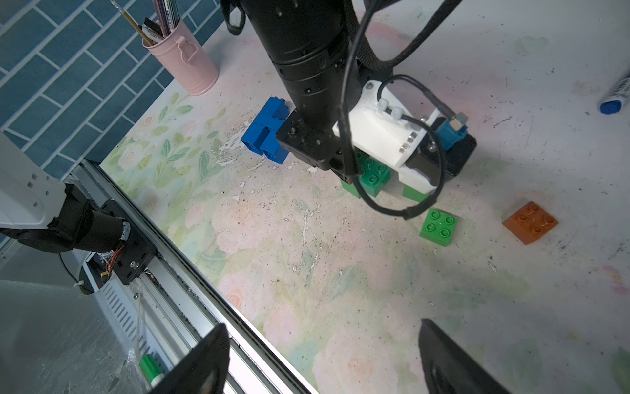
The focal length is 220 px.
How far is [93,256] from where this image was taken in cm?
43.2

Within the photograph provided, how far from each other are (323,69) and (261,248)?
0.848ft

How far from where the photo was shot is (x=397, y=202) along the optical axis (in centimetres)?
30.3

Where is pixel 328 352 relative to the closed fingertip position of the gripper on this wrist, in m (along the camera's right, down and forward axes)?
(0.012, 0.115, 0.169)

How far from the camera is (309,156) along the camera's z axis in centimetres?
18.5

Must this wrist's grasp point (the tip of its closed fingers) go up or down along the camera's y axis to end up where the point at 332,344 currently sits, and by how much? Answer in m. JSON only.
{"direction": "down", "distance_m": 0.108}

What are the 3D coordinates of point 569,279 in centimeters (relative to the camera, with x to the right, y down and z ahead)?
(25.7, 7.2, 22.5)

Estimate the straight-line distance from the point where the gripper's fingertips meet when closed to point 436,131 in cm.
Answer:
13.8

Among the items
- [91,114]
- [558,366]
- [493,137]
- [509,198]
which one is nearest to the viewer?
[558,366]

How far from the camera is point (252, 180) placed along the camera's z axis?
0.390m

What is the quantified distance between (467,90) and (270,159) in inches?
12.86

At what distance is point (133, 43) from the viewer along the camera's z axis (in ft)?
1.773

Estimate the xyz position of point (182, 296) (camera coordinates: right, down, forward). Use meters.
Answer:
(-0.213, 0.138, 0.348)

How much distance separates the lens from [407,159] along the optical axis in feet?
0.530

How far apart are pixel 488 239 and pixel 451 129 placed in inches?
6.94

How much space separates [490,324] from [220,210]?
0.398 metres

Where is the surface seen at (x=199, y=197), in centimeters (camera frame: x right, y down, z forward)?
(-22.1, -0.9, 41.2)

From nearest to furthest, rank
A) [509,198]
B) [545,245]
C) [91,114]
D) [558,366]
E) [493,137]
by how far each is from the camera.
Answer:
[558,366], [545,245], [509,198], [493,137], [91,114]

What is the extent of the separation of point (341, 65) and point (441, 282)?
23.9cm

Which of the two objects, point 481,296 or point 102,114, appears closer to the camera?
point 481,296

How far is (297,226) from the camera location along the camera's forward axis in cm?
33.3

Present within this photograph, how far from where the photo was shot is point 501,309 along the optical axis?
0.762 feet

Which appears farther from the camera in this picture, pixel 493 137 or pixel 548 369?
pixel 493 137

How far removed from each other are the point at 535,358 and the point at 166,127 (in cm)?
71.6

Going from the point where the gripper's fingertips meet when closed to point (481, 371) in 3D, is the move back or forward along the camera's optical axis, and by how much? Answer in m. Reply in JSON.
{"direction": "back", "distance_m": 0.029}

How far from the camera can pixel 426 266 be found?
266mm
